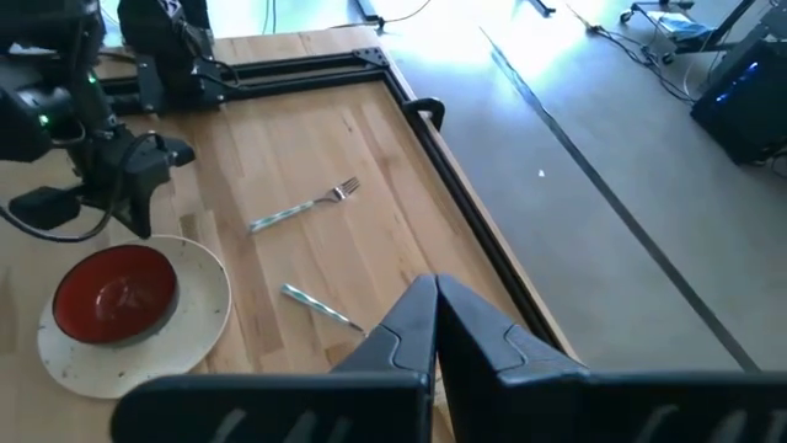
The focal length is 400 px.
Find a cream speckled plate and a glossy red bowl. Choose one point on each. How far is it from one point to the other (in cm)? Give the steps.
Cream speckled plate: pixel (100, 371), depth ~ 44.6 cm
Glossy red bowl: pixel (116, 294), depth ~ 46.2 cm
Offset across the image ~ 8.3 cm
Depth offset = 46.2 - 44.6 = 1.6 cm
Distance = sqrt(offset across the image**2 + depth offset**2) = sqrt(8.3**2 + 1.6**2) = 8.5 cm
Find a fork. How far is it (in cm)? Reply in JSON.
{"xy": [340, 192], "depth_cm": 63.9}
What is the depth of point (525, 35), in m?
2.700
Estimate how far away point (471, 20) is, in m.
2.690
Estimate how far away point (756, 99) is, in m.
2.160
